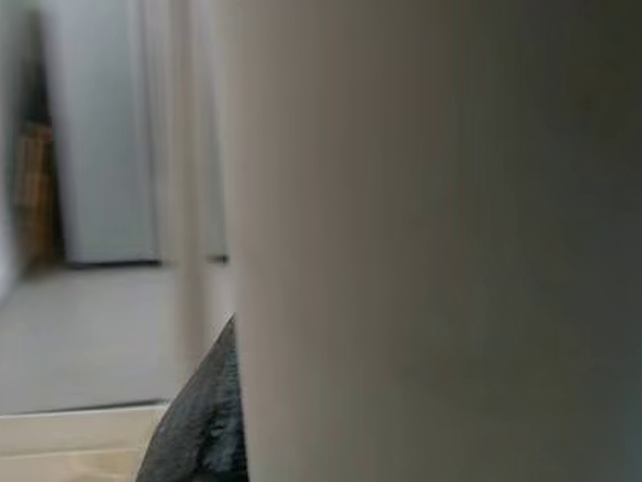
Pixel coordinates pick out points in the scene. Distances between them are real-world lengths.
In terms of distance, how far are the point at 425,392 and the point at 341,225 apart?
0.018m

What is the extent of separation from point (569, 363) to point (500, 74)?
0.087ft

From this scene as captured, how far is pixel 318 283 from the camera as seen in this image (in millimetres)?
61

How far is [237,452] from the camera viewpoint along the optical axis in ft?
0.222

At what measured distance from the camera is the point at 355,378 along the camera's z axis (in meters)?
0.061

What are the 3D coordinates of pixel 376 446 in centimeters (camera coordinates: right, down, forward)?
(0.6, 2.0, 6.3)

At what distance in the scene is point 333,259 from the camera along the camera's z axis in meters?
0.059

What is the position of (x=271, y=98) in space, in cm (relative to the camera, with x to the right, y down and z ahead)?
(-0.5, -1.3, 5.9)

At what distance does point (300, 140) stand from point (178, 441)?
0.117 ft

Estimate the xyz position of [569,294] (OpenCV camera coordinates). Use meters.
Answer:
(0.022, 0.005, 0.054)

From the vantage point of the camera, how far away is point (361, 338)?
0.060 m

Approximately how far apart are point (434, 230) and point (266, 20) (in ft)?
0.081

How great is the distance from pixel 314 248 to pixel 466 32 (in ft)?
0.080

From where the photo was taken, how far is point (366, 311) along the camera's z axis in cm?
5.9

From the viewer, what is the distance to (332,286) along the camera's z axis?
0.060m

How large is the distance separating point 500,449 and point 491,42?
0.038 metres

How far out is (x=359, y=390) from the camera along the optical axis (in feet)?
0.202

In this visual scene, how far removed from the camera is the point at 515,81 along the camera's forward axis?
49 millimetres
